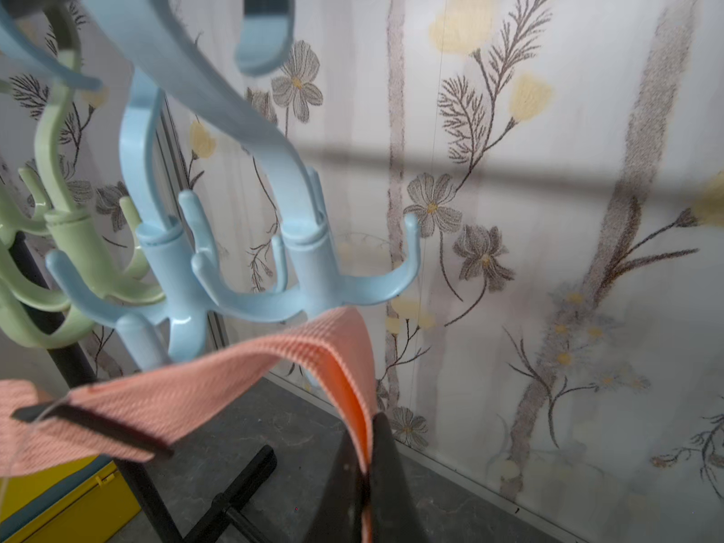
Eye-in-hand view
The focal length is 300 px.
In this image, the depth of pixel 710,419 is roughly three hundred ninety-seven millimetres.
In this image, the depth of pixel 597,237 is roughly three hundred eighty-four millimetres.
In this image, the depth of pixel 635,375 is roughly four hundred nineteen millimetres.
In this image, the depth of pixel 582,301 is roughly four hundred twenty-one millimetres.
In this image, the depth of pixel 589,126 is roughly three hundred forty-six millimetres.
